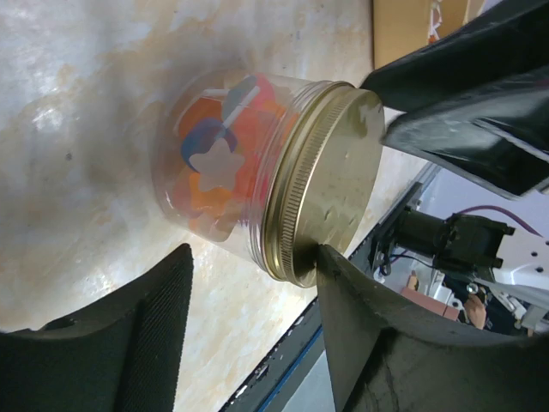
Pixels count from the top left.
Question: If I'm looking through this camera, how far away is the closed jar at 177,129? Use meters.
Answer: It's roughly 0.153 meters from the lens.

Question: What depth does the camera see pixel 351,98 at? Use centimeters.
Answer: Estimated at 13.3 centimeters.

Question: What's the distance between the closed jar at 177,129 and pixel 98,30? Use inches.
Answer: About 1.9 inches.

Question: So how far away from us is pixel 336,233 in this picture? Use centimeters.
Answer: About 15.8 centimeters from the camera.

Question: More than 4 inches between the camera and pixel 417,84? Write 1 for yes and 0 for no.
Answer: 1

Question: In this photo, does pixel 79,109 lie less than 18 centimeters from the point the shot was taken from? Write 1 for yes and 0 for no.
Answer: 1

